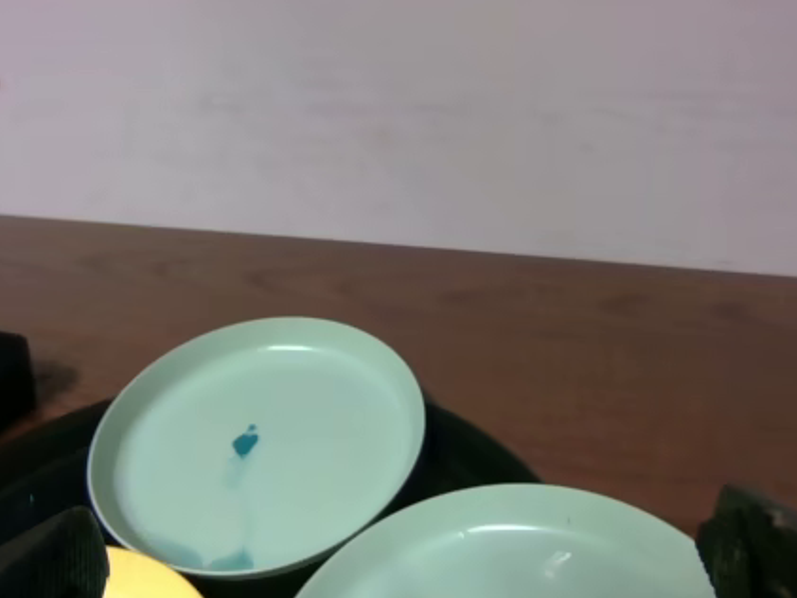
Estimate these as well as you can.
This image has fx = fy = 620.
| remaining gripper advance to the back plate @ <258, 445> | 0.22 meters |
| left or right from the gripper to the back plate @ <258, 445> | left |
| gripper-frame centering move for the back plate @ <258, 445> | 0.08 meters left, then 0.14 meters down |
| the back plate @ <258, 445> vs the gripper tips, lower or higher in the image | higher |
